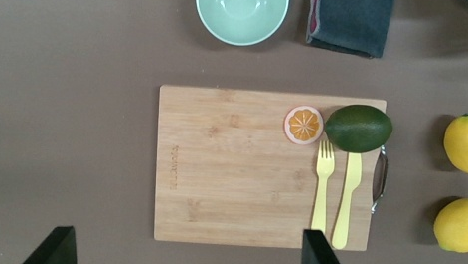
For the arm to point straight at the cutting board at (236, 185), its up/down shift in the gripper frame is 12.0 centimeters down.
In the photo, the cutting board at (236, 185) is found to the right of the gripper.
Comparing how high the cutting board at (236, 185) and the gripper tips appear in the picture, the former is higher.
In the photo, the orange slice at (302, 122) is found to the right of the gripper.
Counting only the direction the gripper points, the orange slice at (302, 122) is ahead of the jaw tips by 39.7 centimeters.
